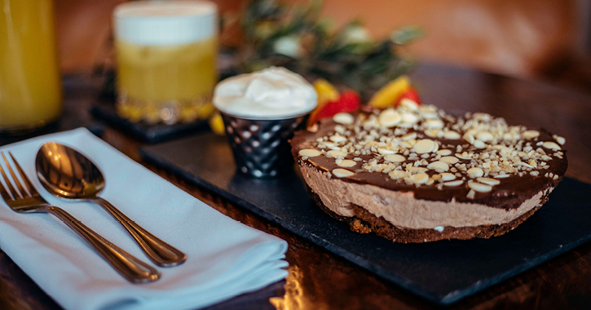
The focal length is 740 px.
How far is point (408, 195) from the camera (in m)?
0.34
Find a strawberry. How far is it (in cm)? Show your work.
Position in the image: (338, 106)
Opposite edges: (310, 120), (359, 95)
Apparent size = sqrt((359 - 310)^2 + (120 - 95)^2) = 55 px
Physical size: about 3.6 cm
Distance = focal length * physical size / apparent size = 740 * 3.6 / 55 = 48.4 cm
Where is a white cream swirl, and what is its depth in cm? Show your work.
Position in the image: (266, 95)
Opposite edges: (213, 95), (315, 94)
Apparent size = sqrt((315 - 213)^2 + (95 - 94)^2) = 102 px
Physical size: about 5.9 cm
Distance = focal length * physical size / apparent size = 740 * 5.9 / 102 = 42.8 cm
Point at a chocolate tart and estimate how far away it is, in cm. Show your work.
Position in the image: (428, 171)
Opposite edges: (298, 164), (560, 179)
Apparent size = sqrt((560 - 298)^2 + (179 - 164)^2) = 262 px
Physical size: about 13.1 cm
Distance = focal length * physical size / apparent size = 740 * 13.1 / 262 = 37.0 cm
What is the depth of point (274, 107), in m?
0.42
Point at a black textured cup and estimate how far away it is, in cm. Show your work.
Position in the image: (262, 143)
Opposite edges: (228, 141), (290, 146)
Apparent size = sqrt((290 - 228)^2 + (146 - 141)^2) = 62 px
Physical size: about 3.6 cm
Distance = focal length * physical size / apparent size = 740 * 3.6 / 62 = 43.0 cm
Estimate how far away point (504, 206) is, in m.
0.35
